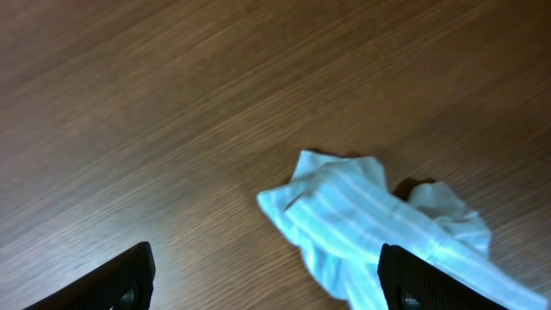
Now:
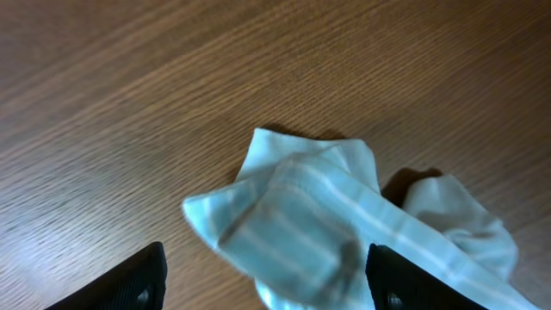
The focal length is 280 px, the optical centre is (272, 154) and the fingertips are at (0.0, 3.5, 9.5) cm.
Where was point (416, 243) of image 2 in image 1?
[408, 221]
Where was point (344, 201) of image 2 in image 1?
[358, 191]
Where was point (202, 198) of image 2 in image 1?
[270, 192]
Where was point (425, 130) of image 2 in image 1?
[422, 151]
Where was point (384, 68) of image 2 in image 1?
[389, 109]
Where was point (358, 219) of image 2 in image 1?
[366, 201]
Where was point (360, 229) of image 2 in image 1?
[367, 208]
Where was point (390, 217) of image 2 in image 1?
[389, 202]
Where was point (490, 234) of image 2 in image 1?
[467, 220]
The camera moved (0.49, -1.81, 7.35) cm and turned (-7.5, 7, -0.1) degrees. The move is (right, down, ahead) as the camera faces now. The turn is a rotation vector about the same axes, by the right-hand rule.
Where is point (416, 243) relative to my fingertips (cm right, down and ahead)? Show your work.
Match in image 1: (408, 221)
Lens distortion: small
With the camera's turn undone = (408, 221) rotated by (7.5, -7, 0.1) degrees = (365, 181)
Parallax in y = 181 - 243 = -62 px
Pixels from centre = 181 - 154 = 27 px
Depth = (focal length · move down - pixels from centre · move ahead) / parallax = (280 · (-1.81) - 27 · 7.35) / (-62) = (-506.8 - 198.45) / (-62) = -705.25 / (-62) = 11.4 cm
Right of the camera = (x - centre x) · depth / focal length = (416 - 272) · 11.4 / 280 = 5.9 cm
Down from the camera = (y - centre y) · depth / focal length = (243 - 154) · 11.4 / 280 = 3.6 cm
Offset = (right, down, depth) - fingertips = (5.9, 3.6, 11.4) - (0.0, 3.5, 9.5) = (5.9, 0.1, 1.9) cm
If I closed now, would that point be between the fingertips? no
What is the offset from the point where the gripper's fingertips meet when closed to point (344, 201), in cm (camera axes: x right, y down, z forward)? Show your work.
Match in image 1: (358, 191)
Lens distortion: small
With the camera's turn undone = (358, 191) rotated by (7.5, -7, 0.1) degrees = (321, 154)
Parallax in y = 154 - 201 = -47 px
Pixels from centre = 154 - 154 = 0 px
Depth = (focal length · move down - pixels from centre · move ahead) / parallax = (280 · (-1.81) - 0 · 7.35) / (-47) = (-506.8 - 0) / (-47) = -506.8 / (-47) = 10.8 cm
Right of the camera = (x - centre x) · depth / focal length = (344 - 272) · 10.8 / 280 = 2.8 cm
Down from the camera = (y - centre y) · depth / focal length = (201 - 154) · 10.8 / 280 = 1.8 cm
Offset = (right, down, depth) - fingertips = (2.8, 1.8, 10.8) - (0.0, 3.5, 9.5) = (2.8, -1.7, 1.3) cm
If I closed now, would that point be between the fingertips? no
